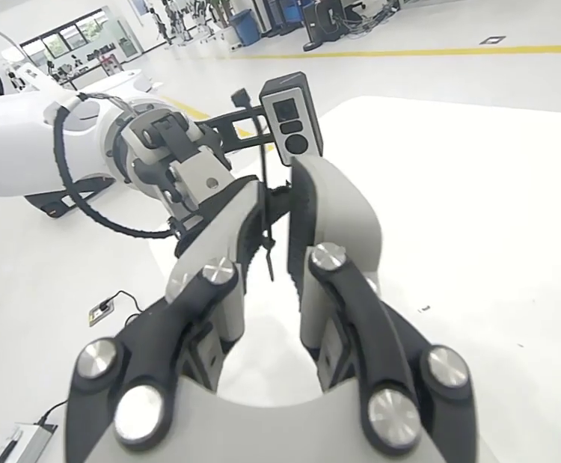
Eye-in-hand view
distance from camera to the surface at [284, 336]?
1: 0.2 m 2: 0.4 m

2

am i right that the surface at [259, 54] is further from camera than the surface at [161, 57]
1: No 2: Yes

1

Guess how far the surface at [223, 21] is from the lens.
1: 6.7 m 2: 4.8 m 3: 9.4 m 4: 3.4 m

2

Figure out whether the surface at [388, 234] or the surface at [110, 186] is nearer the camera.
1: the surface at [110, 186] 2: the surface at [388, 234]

2

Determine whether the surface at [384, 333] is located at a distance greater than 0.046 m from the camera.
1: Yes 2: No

1

